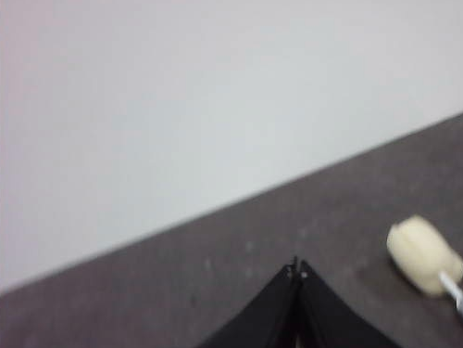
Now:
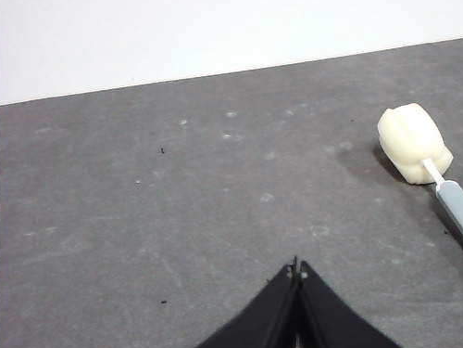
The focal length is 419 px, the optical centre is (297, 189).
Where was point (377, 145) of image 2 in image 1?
[391, 259]
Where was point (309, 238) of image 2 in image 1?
out of view
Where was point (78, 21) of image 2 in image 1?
[99, 189]
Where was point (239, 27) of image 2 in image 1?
[242, 159]
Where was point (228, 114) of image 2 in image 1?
[247, 247]
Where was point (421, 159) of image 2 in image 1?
[436, 273]
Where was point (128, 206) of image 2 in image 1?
out of view
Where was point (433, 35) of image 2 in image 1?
[419, 123]
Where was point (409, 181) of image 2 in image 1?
[430, 294]
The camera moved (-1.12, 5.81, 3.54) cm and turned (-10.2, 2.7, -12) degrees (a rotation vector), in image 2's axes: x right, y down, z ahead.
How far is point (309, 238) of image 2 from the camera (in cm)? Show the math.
Same point in image 1: out of view, so can't triangulate
Depth by eye ~ 33.6 cm
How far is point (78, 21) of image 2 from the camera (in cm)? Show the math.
Same point in image 1: (99, 189)
Lens distortion: small
With the camera's turn undone = (99, 189) rotated by (10.2, -2.7, 12) degrees = (82, 67)
Parallax in y = 67 - 21 = 46 px
Pixels from centre = 67 - 189 = -122 px
Depth = (focal length * move down - pixels from centre * move ahead) / parallax = (419 * 5.81 - (-122) * 3.54) / 46 = (2434.39 - (-431.88)) / 46 = 2866.27 / 46 = 62.3 cm
